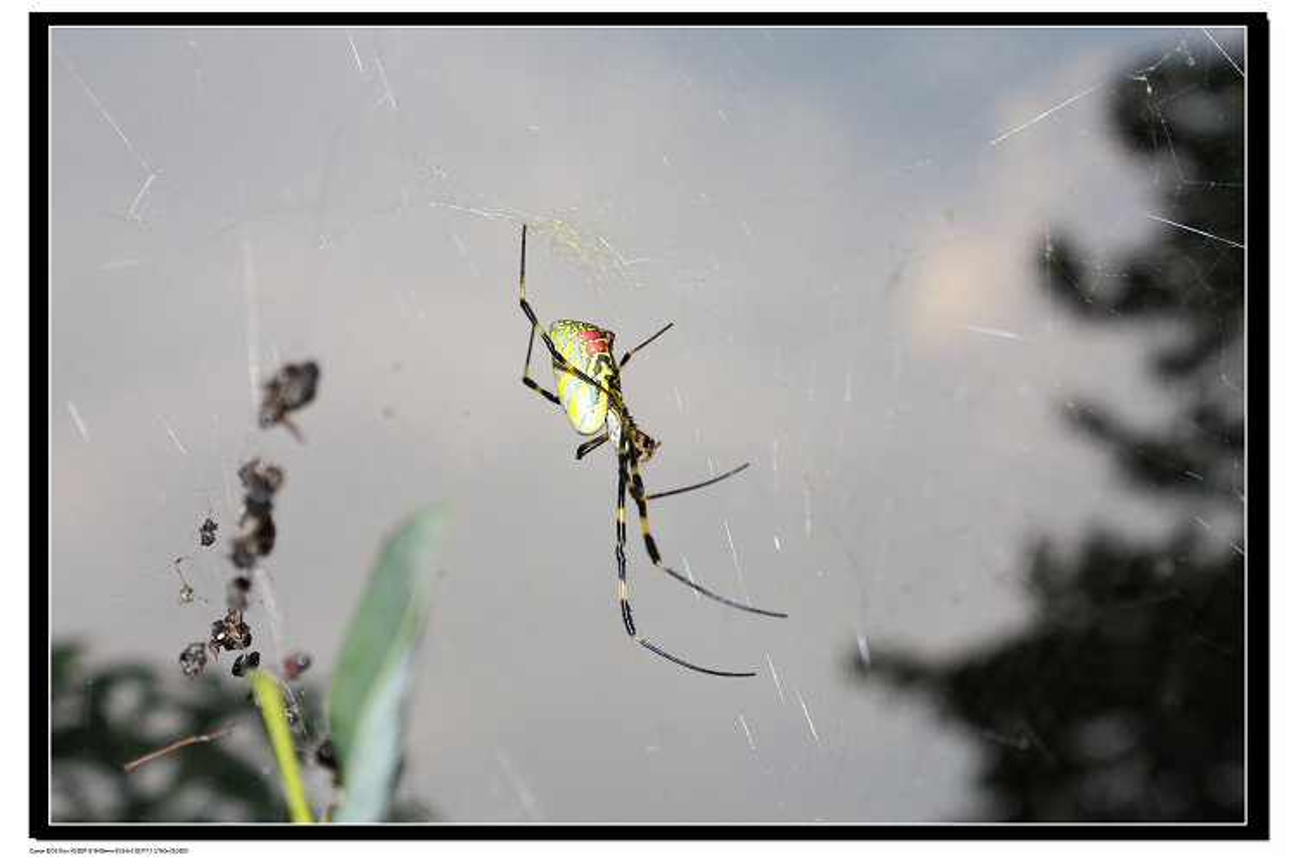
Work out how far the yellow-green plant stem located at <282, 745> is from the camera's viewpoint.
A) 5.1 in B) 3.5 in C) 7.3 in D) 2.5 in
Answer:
A) 5.1 in
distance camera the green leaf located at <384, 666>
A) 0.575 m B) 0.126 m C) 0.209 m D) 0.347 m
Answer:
B) 0.126 m
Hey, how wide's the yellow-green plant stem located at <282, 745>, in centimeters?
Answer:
0.3 cm
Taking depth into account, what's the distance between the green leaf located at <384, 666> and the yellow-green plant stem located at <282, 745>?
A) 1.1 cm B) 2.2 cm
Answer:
B) 2.2 cm
